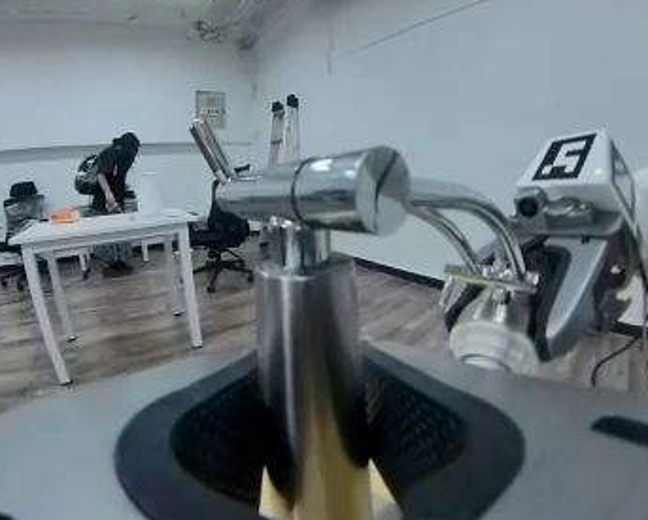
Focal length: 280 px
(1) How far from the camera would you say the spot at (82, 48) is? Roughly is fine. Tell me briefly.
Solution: Approximately 2.3 m.
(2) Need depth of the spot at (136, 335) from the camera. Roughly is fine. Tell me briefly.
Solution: Approximately 1.7 m.
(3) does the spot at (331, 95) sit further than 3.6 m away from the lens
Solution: no
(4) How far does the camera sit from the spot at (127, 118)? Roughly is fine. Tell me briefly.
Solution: The depth is 2.9 m.
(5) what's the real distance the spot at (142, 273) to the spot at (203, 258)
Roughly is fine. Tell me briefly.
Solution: Just about 0.7 m.
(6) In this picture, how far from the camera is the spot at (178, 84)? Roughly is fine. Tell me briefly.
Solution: I'd estimate 3.2 m.
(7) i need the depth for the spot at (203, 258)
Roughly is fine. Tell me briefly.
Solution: It's 3.2 m away.
